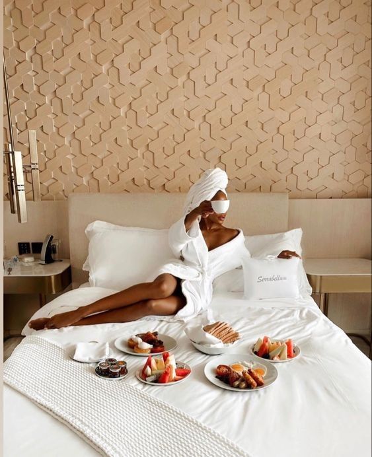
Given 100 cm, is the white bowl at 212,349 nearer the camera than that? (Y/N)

N

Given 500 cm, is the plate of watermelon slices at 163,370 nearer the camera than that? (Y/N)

Y

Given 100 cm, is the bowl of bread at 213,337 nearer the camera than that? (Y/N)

N

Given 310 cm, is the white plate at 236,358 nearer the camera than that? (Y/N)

Y

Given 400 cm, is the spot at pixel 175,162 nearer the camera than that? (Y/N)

Y

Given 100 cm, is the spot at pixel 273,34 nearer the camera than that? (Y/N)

N

